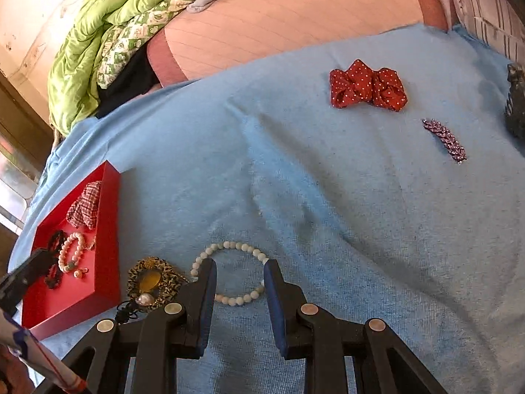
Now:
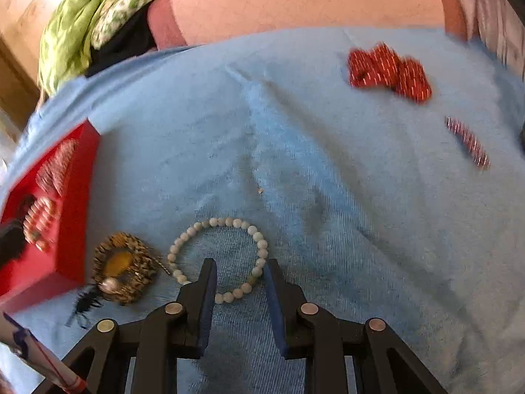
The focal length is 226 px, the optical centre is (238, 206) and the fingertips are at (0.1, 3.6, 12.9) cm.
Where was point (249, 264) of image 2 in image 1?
[254, 272]
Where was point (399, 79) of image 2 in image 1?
[374, 93]
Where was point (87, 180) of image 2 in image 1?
[114, 215]
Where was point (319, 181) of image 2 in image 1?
[307, 199]
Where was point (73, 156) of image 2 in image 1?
[99, 194]
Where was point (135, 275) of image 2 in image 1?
[165, 289]
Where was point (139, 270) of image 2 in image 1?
[167, 285]
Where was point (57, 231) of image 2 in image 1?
[92, 259]
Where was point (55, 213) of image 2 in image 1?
[87, 245]
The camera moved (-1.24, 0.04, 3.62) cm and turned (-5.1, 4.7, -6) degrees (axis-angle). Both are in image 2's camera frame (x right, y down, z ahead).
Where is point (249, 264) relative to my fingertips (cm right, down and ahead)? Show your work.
In image 1: (254, 272)
Lens distortion: small
Corrected for the turn = (254, 272) rotated by (5.1, -4.7, 6) degrees = (230, 251)
Parallax in x = 230 - 249 = -19 px
Pixels from centre = 230 - 238 = -8 px
Depth = (focal length · move right - pixels from centre · move ahead) / parallax = (226 · (-1.24) - (-8) · 3.62) / (-19) = (-280.24 - (-28.96)) / (-19) = -251.28 / (-19) = 13.2 cm
Right of the camera = (x - centre x) · depth / focal length = (249 - 238) · 13.2 / 226 = 0.6 cm
Down from the camera = (y - centre y) · depth / focal length = (264 - 206) · 13.2 / 226 = 3.4 cm
Offset = (right, down, depth) - fingertips = (0.6, 3.4, 13.2) - (0.1, 3.6, 12.9) = (0.5, -0.2, 0.3) cm
Between the fingers? yes
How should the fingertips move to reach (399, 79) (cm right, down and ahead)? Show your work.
In image 1: (374, 93)
Lens distortion: too large to triangulate
Depth by eye ≈ 14.9 cm
Right of the camera ≈ 15.4 cm
Down from the camera ≈ -12.2 cm
Offset = (right, down, depth) - fingertips = (15.4, -12.2, 14.9) - (0.1, 3.6, 12.9) = (15.3, -15.8, 2.0) cm
Between the fingers? no
